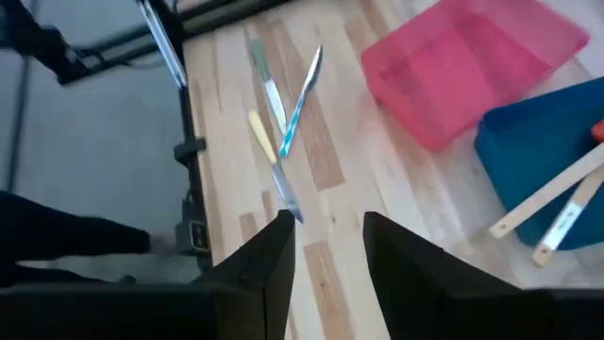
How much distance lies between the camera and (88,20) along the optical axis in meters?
2.107

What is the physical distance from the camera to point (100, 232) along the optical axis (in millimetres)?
1090

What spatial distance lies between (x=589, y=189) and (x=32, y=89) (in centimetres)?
287.0

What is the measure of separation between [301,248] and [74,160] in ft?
6.274

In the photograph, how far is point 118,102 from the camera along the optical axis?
74.18 inches

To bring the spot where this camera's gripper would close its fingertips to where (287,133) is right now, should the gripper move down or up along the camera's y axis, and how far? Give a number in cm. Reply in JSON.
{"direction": "up", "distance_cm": 8.2}

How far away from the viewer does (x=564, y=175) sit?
363 millimetres

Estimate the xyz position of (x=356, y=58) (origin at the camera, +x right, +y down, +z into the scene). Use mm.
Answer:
(94, -204, 553)

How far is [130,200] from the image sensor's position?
1.604 m

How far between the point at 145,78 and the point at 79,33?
0.688 m

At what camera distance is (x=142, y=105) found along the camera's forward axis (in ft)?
6.015

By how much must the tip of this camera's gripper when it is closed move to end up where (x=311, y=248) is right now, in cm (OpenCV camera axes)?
(0.1, 9.6, 34.2)

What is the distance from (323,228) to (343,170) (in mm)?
96

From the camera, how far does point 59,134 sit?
1887 mm

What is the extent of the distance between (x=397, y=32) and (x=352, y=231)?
1.038ft

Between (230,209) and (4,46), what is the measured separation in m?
0.523

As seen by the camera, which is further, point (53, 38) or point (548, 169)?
point (53, 38)

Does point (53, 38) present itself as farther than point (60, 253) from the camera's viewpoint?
No

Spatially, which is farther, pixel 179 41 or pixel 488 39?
pixel 179 41

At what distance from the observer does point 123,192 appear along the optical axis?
163.4cm

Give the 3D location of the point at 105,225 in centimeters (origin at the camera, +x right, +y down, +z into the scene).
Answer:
(-74.1, 20.1, 112.8)

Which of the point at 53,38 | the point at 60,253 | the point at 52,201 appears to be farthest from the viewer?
the point at 52,201

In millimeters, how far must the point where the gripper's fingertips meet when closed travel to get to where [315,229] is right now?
358

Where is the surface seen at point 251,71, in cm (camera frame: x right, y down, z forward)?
(-10.2, -19.3, 59.2)

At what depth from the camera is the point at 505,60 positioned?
1.611 feet

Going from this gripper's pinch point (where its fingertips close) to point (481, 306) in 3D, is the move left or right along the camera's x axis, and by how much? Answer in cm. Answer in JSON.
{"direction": "right", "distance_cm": 1.7}

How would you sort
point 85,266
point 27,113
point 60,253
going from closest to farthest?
1. point 60,253
2. point 85,266
3. point 27,113
